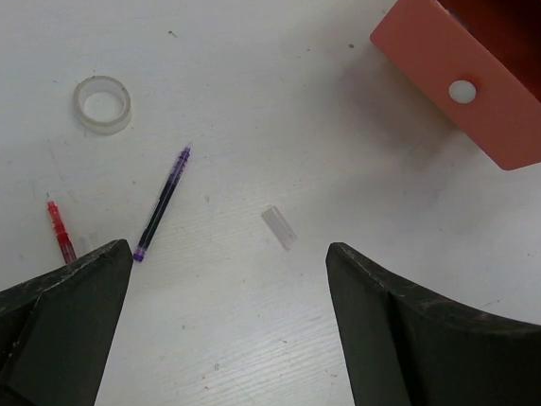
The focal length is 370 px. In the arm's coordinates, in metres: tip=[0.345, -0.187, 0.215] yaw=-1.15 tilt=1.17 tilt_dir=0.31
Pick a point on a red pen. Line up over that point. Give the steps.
Red pen: pixel (61, 235)
Where the gripper would land: (182, 282)
Error right in the image ≈ -0.105 m
Error up in the image ≈ 0.037 m
Image right, in the arm's axes = (cos(yaw), sin(yaw)) = (cos(-1.15), sin(-1.15)) = (0.408, -0.913)
Image up, in the arm's axes = (-sin(yaw), cos(yaw)) = (0.913, 0.408)
Move = error right × image right + error up × image up = -0.105 × (0.408, -0.913) + 0.037 × (0.913, 0.408) = (-0.009, 0.111) m
Target = tip + move = (0.345, -0.187) + (-0.009, 0.111) = (0.336, -0.076) m
Length of the move = √((-0.009)² + 0.111²) = 0.111 m
Lined up before moving (within 0.02 m)? 0.111 ≥ 0.02, so no
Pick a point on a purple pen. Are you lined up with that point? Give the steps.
Purple pen: pixel (179, 167)
Where the gripper would land: (182, 282)
Error right in the image ≈ -0.009 m
Error up in the image ≈ 0.106 m
Image right, in the arm's axes = (cos(yaw), sin(yaw)) = (cos(-1.15), sin(-1.15)) = (0.408, -0.913)
Image up, in the arm's axes = (-sin(yaw), cos(yaw)) = (0.913, 0.408)
Move = error right × image right + error up × image up = -0.009 × (0.408, -0.913) + 0.106 × (0.913, 0.408) = (0.093, 0.051) m
Target = tip + move = (0.345, -0.187) + (0.093, 0.051) = (0.438, -0.136) m
Length of the move = √(0.093² + 0.051²) = 0.106 m
Lined up (within 0.02 m)? 0.106 ≥ 0.02, so no
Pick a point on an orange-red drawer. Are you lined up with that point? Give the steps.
Orange-red drawer: pixel (421, 38)
Where the gripper would land: (182, 282)
Error right in the image ≈ 0.174 m
Error up in the image ≈ 0.194 m
Image right, in the arm's axes = (cos(yaw), sin(yaw)) = (cos(-1.15), sin(-1.15)) = (0.408, -0.913)
Image up, in the arm's axes = (-sin(yaw), cos(yaw)) = (0.913, 0.408)
Move = error right × image right + error up × image up = 0.174 × (0.408, -0.913) + 0.194 × (0.913, 0.408) = (0.248, -0.080) m
Target = tip + move = (0.345, -0.187) + (0.248, -0.080) = (0.593, -0.267) m
Length of the move = √(0.248² + (-0.080)²) = 0.261 m
Lined up (within 0.02 m)? 0.261 ≥ 0.02, so no
